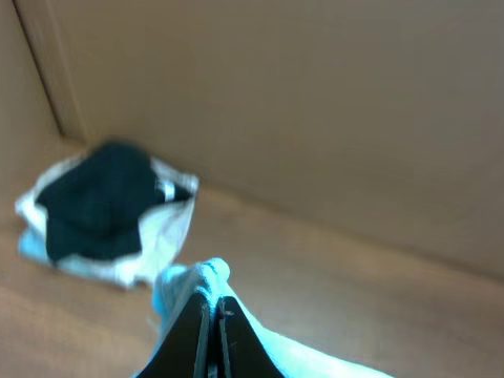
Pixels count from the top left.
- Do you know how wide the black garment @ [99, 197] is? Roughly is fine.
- 188 mm
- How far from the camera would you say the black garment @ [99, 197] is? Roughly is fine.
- 579 mm
